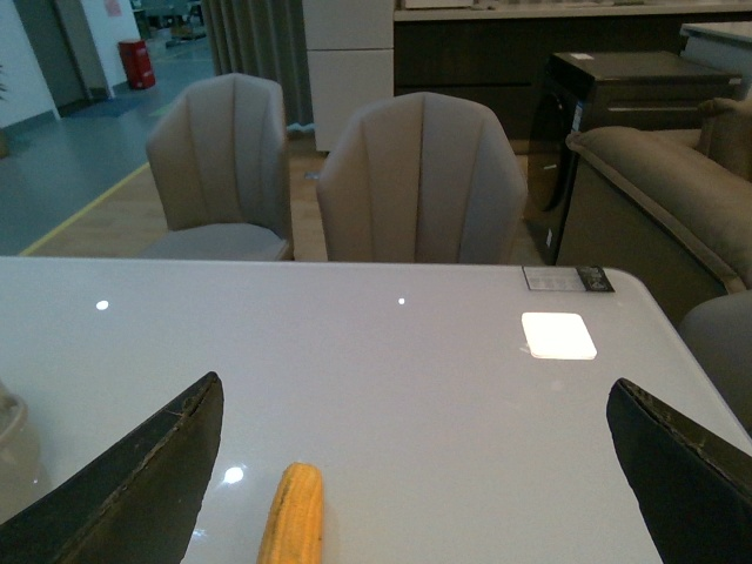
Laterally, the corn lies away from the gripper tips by 71 mm to the left.
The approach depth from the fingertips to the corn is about 136 mm.
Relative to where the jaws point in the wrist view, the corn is 267 mm down.
